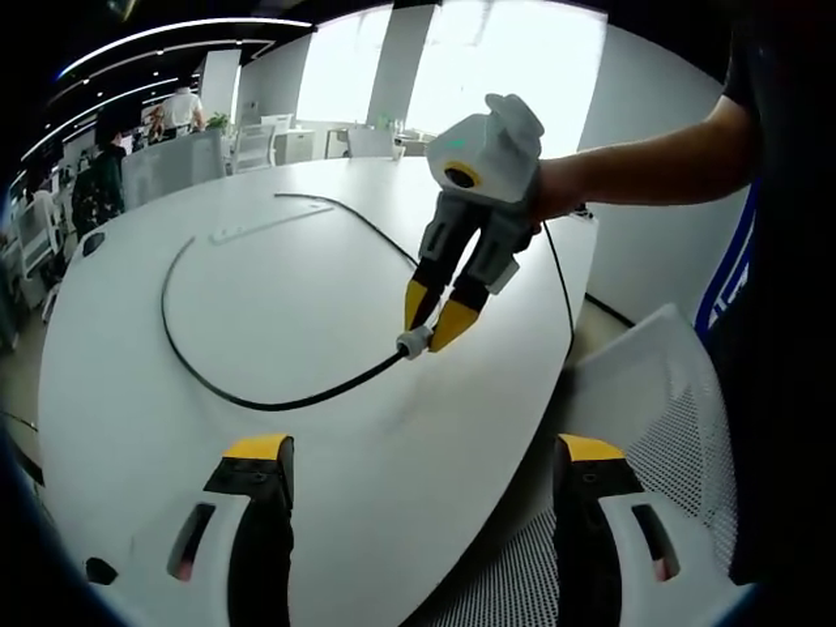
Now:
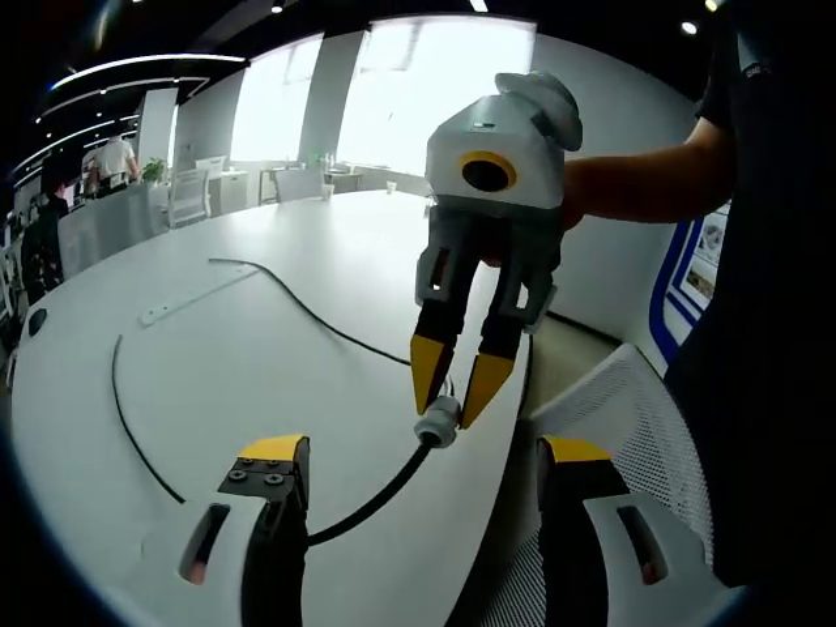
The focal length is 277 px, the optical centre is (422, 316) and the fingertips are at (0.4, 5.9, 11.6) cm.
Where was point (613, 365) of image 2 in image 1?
[656, 322]
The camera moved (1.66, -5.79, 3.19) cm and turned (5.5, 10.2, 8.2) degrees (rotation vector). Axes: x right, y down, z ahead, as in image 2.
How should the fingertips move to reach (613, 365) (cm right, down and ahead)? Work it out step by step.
Match in image 1: (656, 322)
Lens distortion: too large to triangulate
Depth by eye ≈ 25.6 cm
Right of the camera ≈ 21.6 cm
Down from the camera ≈ 5.5 cm
Offset = (right, down, depth) - fingertips = (21.6, 5.5, 25.6) - (0.4, 5.9, 11.6) = (21.2, -0.4, 14.0) cm
Between the fingers? no
